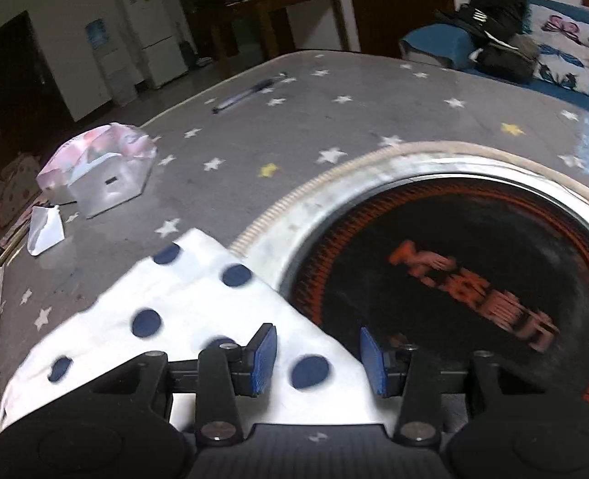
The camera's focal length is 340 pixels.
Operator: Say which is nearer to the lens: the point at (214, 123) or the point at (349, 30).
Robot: The point at (214, 123)
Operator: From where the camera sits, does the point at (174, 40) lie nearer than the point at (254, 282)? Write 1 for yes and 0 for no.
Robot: 0
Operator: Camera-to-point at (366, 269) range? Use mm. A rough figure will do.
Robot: 203 mm
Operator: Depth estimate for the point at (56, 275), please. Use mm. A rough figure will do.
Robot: 289 mm
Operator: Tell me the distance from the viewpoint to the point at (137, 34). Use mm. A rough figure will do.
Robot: 3310 mm
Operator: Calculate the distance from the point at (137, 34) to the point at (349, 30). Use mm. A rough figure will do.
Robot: 2721 mm
